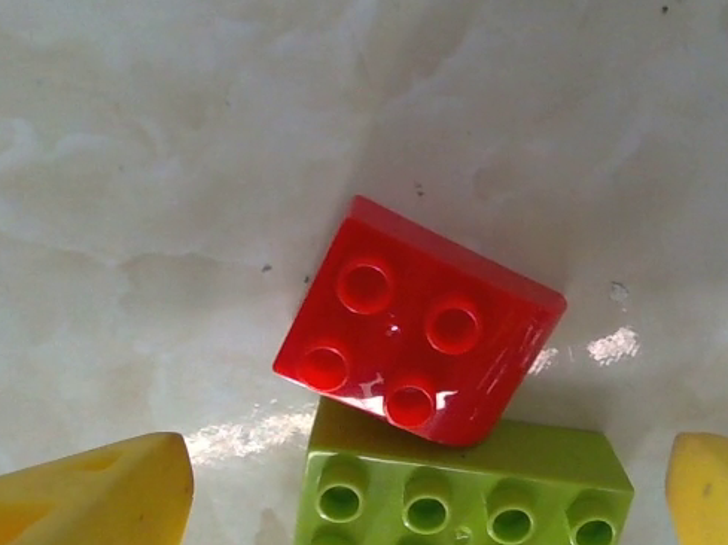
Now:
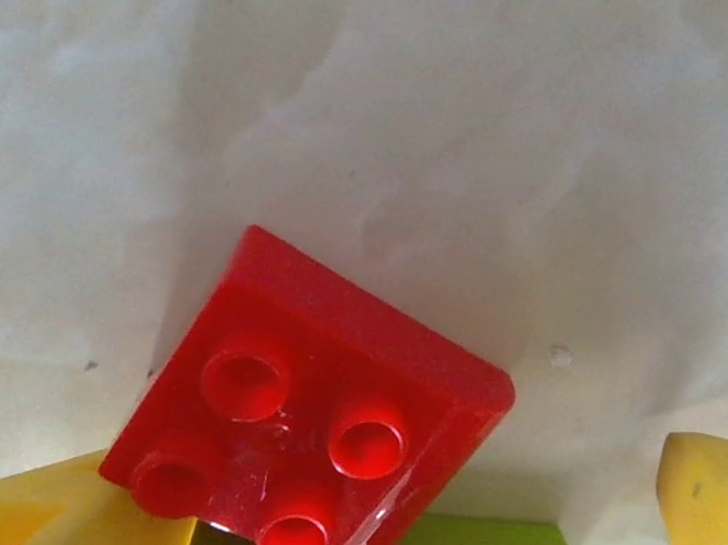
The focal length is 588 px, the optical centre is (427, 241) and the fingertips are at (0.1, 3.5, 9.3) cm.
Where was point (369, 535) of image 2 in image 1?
[462, 412]
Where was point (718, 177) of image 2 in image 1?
out of view
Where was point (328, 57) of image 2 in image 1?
[458, 48]
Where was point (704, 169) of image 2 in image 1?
out of view
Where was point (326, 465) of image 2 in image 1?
[425, 347]
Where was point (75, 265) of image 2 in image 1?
[266, 191]
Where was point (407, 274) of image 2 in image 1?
[500, 214]
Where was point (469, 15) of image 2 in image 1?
[560, 23]
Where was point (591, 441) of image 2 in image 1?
[640, 367]
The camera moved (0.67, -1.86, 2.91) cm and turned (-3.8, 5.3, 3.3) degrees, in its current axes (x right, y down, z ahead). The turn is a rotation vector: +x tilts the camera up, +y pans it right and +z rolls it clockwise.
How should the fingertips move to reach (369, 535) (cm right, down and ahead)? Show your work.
Same point in image 1: (462, 412)
Lens distortion: small
Corrected for the turn = (462, 412) rotated by (3.8, -5.3, -3.3) degrees = (416, 369)
Shift in y = 369 - 535 = -166 px
Pixels from centre = 369 - 241 = 128 px
Depth = (focal length * move down - pixels from centre * move ahead) / shift = (588 * (-1.86) - 128 * 2.91) / (-166) = (-1093.68 - 372.48) / (-166) = -1466.16 / (-166) = 8.8 cm
Right of the camera = (x - centre x) * depth / focal length = (369 - 427) * 8.8 / 588 = -0.9 cm
Down from the camera = (y - centre y) * depth / focal length = (535 - 241) * 8.8 / 588 = 4.4 cm
From the fingertips = (right, down, depth) - fingertips = (-0.9, 4.4, 8.8) - (0.1, 3.5, 9.3) = (-1.0, 0.9, -0.5) cm
Between the fingers? yes
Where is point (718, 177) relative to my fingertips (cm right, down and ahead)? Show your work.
Same point in image 1: out of view, so can't triangulate
Depth by eye ~ 8.9 cm
Right of the camera = (x - centre x) * depth / focal length = (718 - 427) * 8.9 / 588 = 4.4 cm
Down from the camera = (y - centre y) * depth / focal length = (177 - 241) * 8.9 / 588 = -1.0 cm
From the fingertips = (right, down, depth) - fingertips = (4.4, -1.0, 8.9) - (0.1, 3.5, 9.3) = (4.3, -4.5, -0.4) cm
Between the fingers? no
